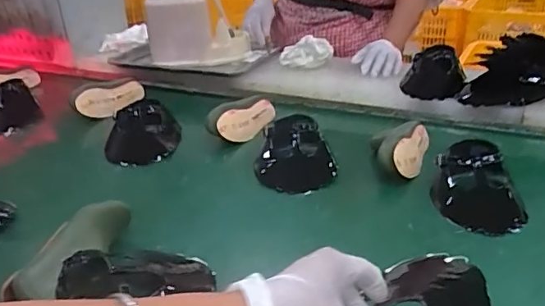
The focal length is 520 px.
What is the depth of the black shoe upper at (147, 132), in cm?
101.2
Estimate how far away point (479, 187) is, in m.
0.743
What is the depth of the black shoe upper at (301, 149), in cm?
89.5
